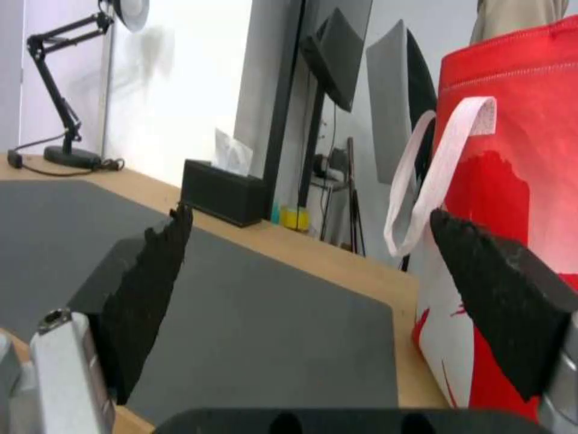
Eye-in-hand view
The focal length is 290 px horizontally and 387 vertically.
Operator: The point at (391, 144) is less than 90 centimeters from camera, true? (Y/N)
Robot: N
